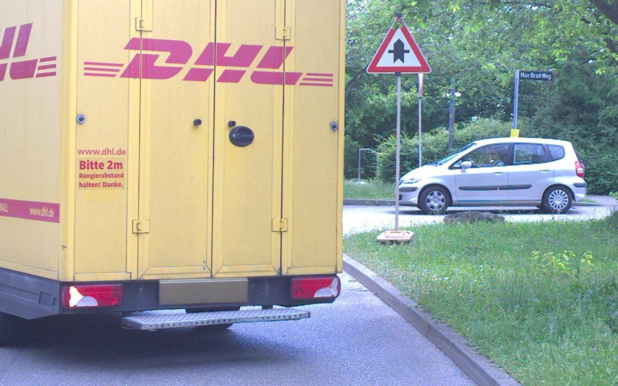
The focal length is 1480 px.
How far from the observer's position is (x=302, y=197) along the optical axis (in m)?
10.0

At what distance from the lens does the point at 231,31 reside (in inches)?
381

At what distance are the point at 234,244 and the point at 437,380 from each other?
5.21ft

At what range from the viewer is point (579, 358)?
29.3 feet

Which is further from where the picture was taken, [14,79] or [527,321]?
[527,321]

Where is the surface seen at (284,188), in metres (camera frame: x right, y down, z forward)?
(-0.16, -0.03, 9.94)

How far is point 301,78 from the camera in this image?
32.6 feet

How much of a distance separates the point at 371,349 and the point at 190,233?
1903 millimetres

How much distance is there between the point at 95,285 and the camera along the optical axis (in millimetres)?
9333

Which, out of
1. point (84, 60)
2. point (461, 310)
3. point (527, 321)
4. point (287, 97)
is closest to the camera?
point (84, 60)

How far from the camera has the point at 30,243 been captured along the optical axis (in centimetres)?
1003

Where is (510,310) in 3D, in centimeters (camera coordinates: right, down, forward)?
(157, 91, 1156)

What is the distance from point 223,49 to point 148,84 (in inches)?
22.1

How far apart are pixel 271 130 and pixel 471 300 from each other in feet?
10.7

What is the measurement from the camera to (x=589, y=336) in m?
10.0

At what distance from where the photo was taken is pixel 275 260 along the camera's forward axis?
9.90 meters

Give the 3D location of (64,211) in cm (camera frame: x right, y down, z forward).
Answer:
(-155, 12, 942)

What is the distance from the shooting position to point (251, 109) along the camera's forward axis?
386 inches

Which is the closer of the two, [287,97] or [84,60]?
[84,60]

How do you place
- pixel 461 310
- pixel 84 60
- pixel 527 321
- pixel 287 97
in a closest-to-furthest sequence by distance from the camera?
1. pixel 84 60
2. pixel 287 97
3. pixel 527 321
4. pixel 461 310

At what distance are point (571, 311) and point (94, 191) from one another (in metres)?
4.10

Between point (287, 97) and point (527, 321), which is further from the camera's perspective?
point (527, 321)

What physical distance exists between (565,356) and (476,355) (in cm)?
115
